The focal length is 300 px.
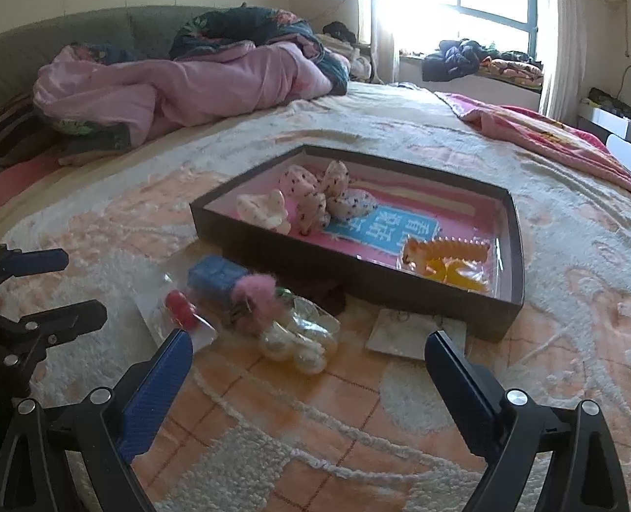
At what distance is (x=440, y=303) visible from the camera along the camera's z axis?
0.624 feet

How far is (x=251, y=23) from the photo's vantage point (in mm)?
1019

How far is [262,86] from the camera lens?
776 mm

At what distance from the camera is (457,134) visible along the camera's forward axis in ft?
2.050

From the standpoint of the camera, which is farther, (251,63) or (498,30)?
(498,30)

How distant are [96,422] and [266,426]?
0.351 feet

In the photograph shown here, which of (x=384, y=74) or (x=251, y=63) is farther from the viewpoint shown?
(x=384, y=74)

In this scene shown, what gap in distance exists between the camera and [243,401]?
15.4cm

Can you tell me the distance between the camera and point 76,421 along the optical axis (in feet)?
0.161

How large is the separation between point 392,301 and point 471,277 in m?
0.072

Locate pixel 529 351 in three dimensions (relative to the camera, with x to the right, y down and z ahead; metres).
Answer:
(0.158, 0.071, 0.173)

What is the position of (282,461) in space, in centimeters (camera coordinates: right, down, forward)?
(-1.6, 10.4, 12.6)

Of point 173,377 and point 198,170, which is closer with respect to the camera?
point 173,377

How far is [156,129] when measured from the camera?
2.198ft

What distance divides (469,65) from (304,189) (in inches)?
107.26

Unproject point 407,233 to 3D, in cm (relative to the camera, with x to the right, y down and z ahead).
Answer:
(9.3, -2.2, 29.4)

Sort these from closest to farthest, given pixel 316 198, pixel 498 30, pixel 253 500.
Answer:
pixel 253 500, pixel 316 198, pixel 498 30

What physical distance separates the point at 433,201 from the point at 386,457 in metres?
0.307

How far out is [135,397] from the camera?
0.065 meters

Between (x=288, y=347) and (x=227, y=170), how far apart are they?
14.48 inches

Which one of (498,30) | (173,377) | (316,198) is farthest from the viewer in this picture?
(498,30)

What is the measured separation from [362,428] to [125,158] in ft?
2.232

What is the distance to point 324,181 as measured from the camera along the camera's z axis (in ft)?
1.078
